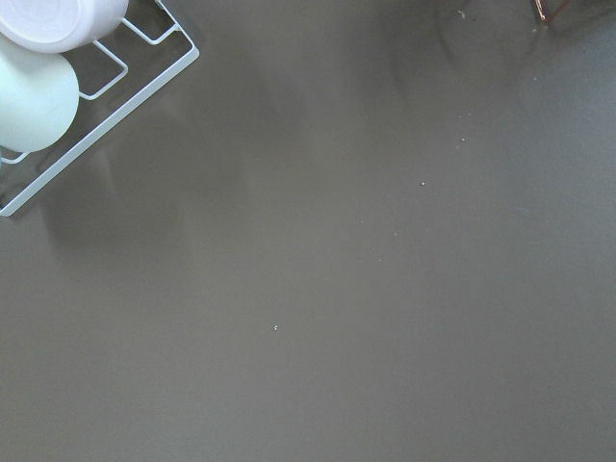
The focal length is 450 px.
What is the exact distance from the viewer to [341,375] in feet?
1.216

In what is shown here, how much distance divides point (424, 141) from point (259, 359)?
22.9 centimetres

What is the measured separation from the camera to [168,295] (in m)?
0.383

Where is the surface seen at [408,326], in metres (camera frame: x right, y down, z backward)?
(0.082, 0.077, -0.368)

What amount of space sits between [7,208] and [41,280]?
69 mm

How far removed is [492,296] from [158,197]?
0.957 feet

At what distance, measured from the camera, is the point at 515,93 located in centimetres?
36.8

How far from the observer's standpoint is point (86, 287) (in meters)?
0.389

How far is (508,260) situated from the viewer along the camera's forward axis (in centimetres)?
36.3

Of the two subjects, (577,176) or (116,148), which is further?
(116,148)

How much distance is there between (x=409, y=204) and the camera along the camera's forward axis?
37.1 cm

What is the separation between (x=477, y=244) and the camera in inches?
14.37

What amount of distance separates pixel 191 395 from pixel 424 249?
0.758ft

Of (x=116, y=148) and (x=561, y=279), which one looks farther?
(x=116, y=148)

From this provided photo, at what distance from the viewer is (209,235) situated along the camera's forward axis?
383 millimetres

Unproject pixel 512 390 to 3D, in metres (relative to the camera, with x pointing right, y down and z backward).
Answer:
(0.164, 0.126, -0.360)

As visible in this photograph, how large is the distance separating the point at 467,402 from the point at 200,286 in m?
0.240

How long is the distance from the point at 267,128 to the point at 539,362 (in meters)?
0.294

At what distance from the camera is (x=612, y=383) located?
0.354 meters

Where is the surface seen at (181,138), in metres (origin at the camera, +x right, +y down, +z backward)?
(-0.110, -0.083, -0.388)
